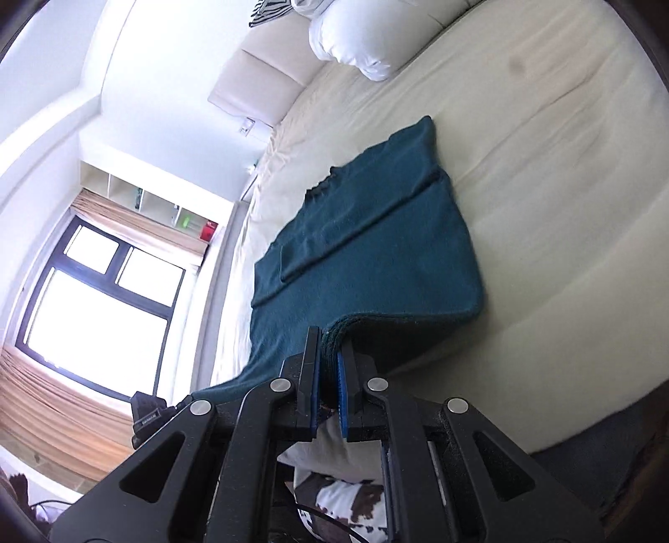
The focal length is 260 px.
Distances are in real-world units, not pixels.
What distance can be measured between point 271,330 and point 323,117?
762mm

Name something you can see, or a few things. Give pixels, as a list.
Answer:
- window [95, 300]

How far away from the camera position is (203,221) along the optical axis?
98.45 inches

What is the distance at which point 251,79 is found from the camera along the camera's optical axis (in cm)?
146.3

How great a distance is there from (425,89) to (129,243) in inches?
114.54

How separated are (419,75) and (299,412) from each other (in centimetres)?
59.3

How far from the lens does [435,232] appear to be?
275 millimetres

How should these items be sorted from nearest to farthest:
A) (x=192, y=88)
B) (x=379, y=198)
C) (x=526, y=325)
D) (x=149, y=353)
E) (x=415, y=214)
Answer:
(x=526, y=325), (x=415, y=214), (x=379, y=198), (x=192, y=88), (x=149, y=353)

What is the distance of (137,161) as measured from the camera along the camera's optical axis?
1.720 meters

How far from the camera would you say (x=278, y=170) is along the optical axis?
1025 millimetres

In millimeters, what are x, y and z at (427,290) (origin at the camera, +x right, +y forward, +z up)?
(108, 257, -24)

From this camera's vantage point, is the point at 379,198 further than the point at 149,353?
No

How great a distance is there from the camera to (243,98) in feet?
5.218

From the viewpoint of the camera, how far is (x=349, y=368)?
0.087 metres

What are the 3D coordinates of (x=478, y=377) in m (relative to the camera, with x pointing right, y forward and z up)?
(0.132, 0.180, -0.095)

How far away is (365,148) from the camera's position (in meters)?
0.479

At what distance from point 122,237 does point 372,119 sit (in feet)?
9.081

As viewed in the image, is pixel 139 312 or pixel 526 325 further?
pixel 139 312
